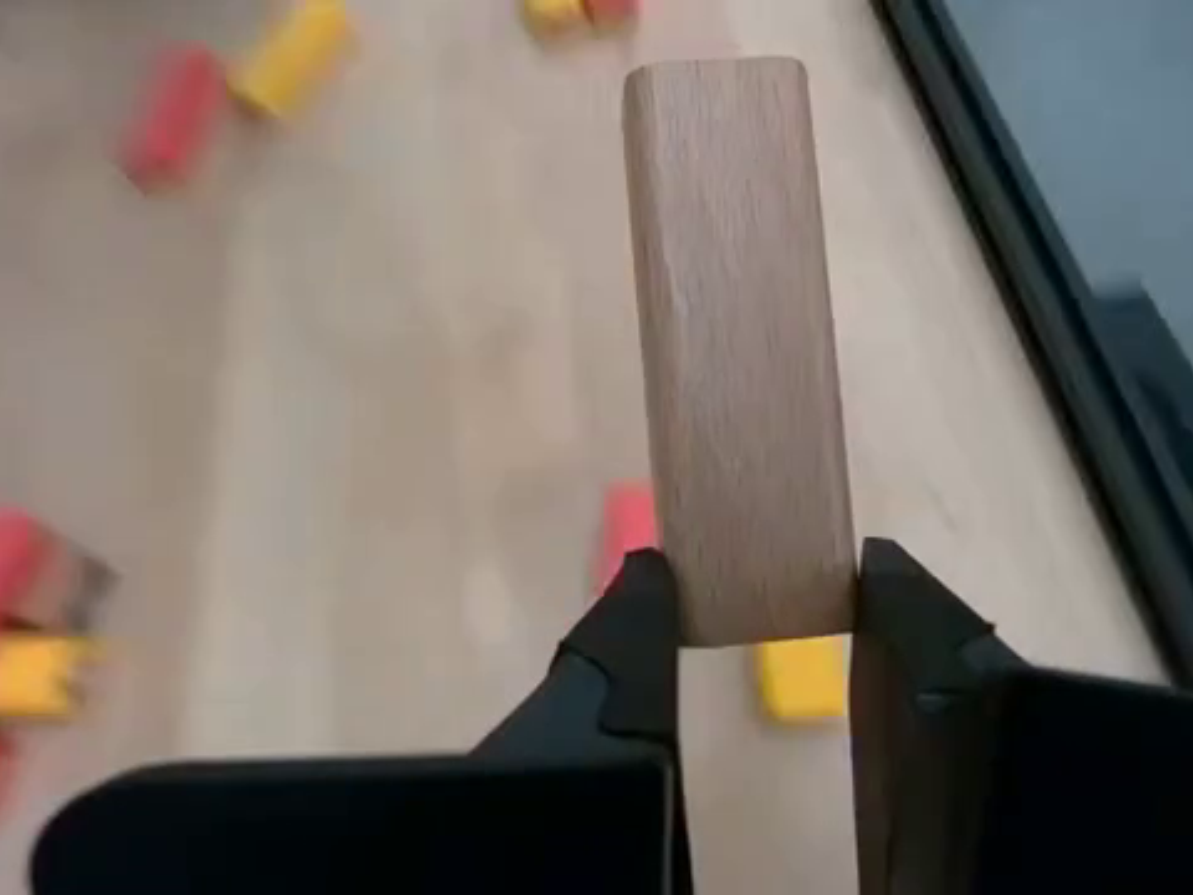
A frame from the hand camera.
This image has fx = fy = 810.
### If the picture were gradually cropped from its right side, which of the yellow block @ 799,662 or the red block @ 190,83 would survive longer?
The red block.

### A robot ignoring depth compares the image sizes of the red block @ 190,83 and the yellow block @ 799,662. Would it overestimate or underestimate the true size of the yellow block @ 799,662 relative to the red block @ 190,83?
Overestimate.

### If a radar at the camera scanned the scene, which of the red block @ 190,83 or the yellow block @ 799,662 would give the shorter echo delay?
The yellow block.

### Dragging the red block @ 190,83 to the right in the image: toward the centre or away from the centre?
Toward the centre.

